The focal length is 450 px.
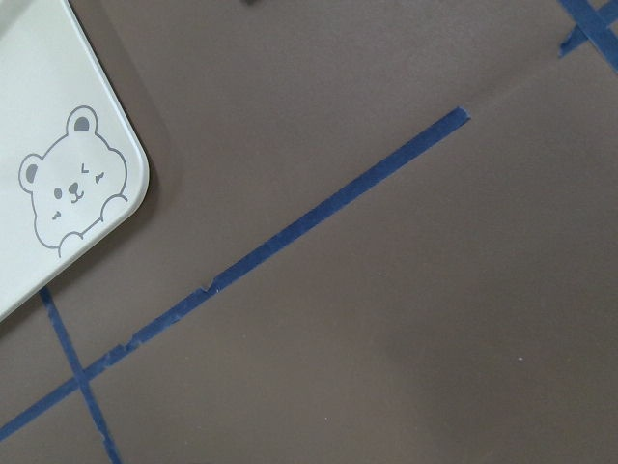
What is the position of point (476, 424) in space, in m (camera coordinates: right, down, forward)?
(0.088, 0.103, 0.236)

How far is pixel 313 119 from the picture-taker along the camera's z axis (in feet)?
0.903

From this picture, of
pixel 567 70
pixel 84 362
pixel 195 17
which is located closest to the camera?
pixel 567 70

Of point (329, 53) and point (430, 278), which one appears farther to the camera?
point (329, 53)

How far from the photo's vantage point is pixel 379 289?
0.257 meters

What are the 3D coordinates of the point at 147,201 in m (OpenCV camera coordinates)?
(-0.116, -0.021, 0.318)

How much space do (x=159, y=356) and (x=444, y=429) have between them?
191mm

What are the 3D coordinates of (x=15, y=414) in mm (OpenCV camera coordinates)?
(-237, 148, 358)

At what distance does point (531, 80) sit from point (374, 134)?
0.086m

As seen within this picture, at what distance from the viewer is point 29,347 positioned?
355mm

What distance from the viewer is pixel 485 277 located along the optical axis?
0.237m

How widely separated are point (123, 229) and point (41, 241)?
81mm

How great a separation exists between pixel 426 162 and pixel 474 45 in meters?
0.068

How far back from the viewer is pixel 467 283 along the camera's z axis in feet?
0.789

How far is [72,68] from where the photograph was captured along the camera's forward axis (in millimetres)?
346

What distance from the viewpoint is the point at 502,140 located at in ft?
0.775

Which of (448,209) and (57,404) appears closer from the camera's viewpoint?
(448,209)

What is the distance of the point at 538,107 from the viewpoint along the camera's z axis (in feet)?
0.757

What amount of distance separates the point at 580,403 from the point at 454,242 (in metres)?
0.099

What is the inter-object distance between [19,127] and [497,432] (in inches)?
16.09

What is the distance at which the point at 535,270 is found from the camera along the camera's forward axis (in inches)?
9.02

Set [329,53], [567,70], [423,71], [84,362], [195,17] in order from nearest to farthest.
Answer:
[567,70] → [423,71] → [329,53] → [195,17] → [84,362]

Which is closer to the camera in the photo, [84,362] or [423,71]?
[423,71]
